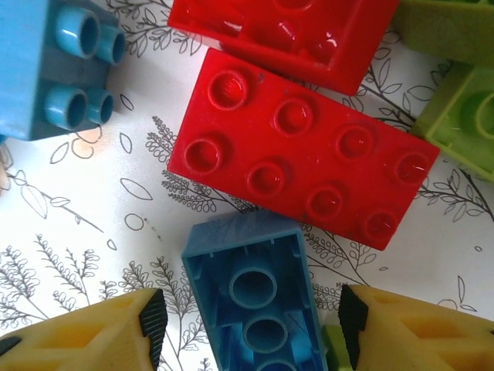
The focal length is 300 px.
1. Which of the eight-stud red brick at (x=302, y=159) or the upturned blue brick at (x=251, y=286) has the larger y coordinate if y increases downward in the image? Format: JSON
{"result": "the upturned blue brick"}
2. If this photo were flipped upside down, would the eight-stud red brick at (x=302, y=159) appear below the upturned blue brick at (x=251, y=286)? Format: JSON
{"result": "yes"}
